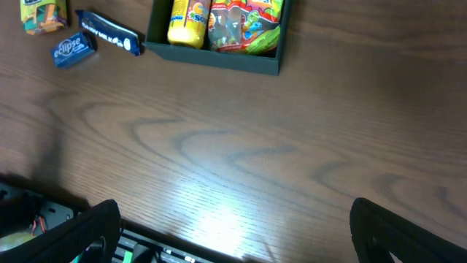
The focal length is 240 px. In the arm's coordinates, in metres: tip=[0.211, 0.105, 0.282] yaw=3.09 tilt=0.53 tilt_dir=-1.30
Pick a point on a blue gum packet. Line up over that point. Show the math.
Blue gum packet: at (111, 32)
Spot straight below the gripper: (265, 164)
Gap right in the image ≈ -0.263 m
Gap up in the image ≈ 0.228 m
Image right, in the arm's axes = (cos(yaw), sin(yaw)) = (cos(3.09), sin(3.09)) = (-0.999, 0.052)
Image up, in the arm's axes = (-sin(yaw), cos(yaw)) = (-0.052, -0.999)
Move = gap right × image right + gap up × image up = -0.263 × (-0.999, 0.052) + 0.228 × (-0.052, -0.999) = (0.251, -0.241) m
Target = tip + move = (0.211, 0.105) + (0.251, -0.241) = (0.462, -0.136) m
Distance to move = √(0.251² + (-0.241)²) = 0.348 m
Lined up before the move (within 0.02 m)? 0.348 ≥ 0.02, so no
